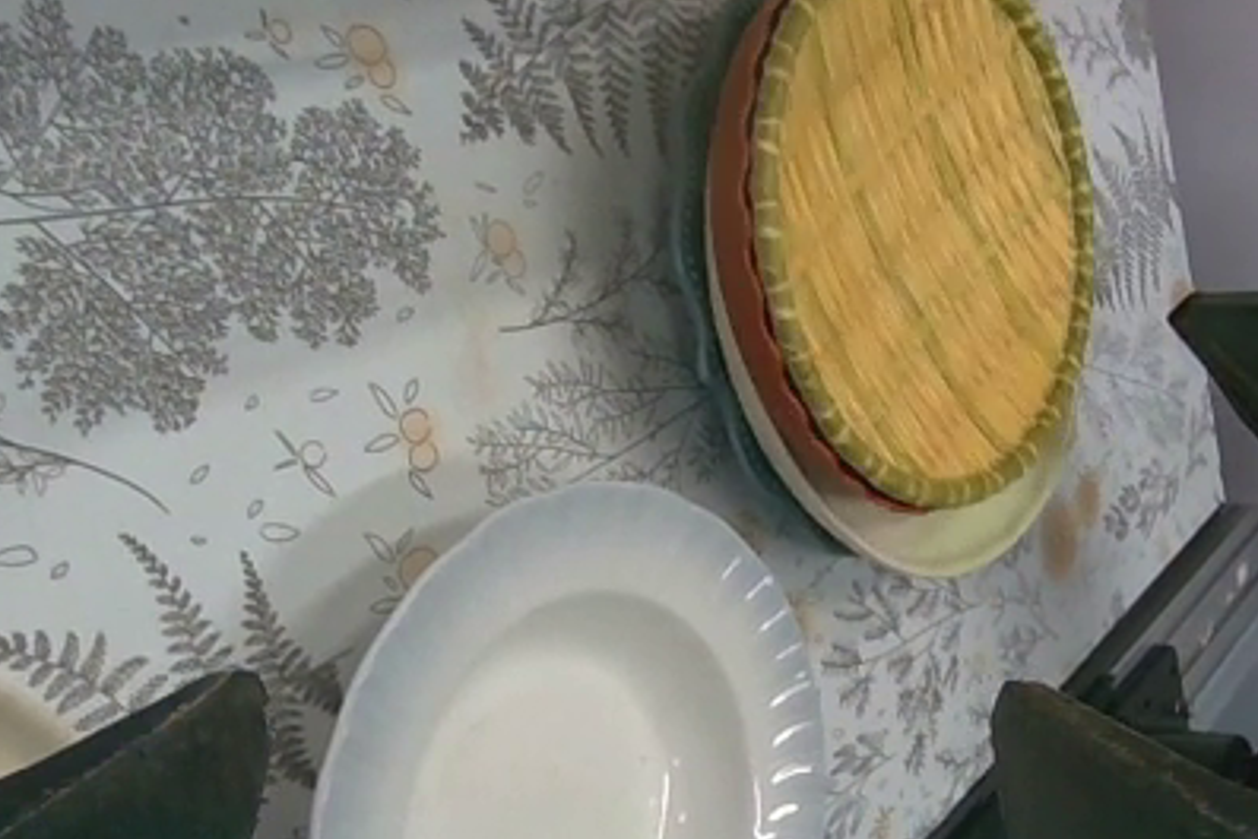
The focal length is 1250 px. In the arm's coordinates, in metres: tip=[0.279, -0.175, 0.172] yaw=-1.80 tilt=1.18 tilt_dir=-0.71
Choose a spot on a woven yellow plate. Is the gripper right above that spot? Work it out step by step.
Woven yellow plate: pixel (920, 191)
Spot straight below the gripper: (61, 679)
Offset right in the image: about 0.241 m
Offset up in the image: about 0.156 m
Image right, in the arm's axes = (cos(yaw), sin(yaw)) = (cos(-1.80), sin(-1.80)) = (-0.227, -0.974)
Image up, in the arm's axes = (-sin(yaw), cos(yaw)) = (0.974, -0.227)
Move = offset right * image right + offset up * image up = 0.241 * (-0.227, -0.974) + 0.156 * (0.974, -0.227) = (0.097, -0.270) m
Target = tip + move = (0.279, -0.175) + (0.097, -0.270) = (0.376, -0.445) m
Length of the move = sqrt(0.097^2 + (-0.270)^2) = 0.287 m
Lined up (within 0.02 m)? 0.287 >= 0.02, so no
